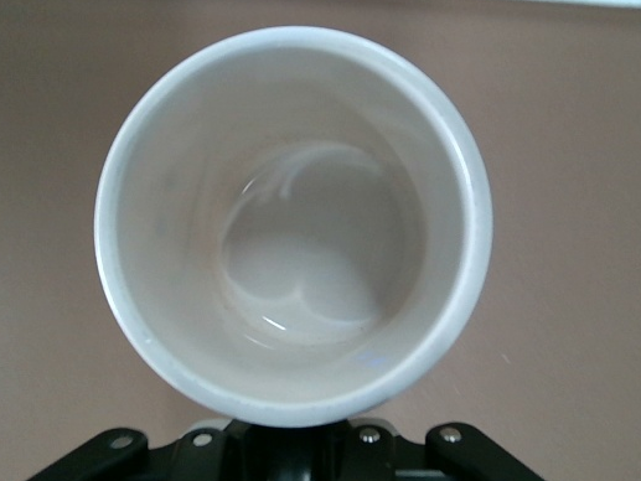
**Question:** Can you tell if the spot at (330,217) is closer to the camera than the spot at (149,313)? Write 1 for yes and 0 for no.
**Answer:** 0

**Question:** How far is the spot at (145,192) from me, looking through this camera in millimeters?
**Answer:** 134mm from the camera.

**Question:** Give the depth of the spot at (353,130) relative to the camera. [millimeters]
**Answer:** About 171mm.

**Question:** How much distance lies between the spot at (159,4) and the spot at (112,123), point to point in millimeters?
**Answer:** approx 56mm

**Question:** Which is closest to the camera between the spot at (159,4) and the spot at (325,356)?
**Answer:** The spot at (325,356) is the nearer one.

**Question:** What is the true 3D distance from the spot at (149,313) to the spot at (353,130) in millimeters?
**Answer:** Roughly 93mm.

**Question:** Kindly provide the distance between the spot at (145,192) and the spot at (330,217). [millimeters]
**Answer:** I'd say 84mm.

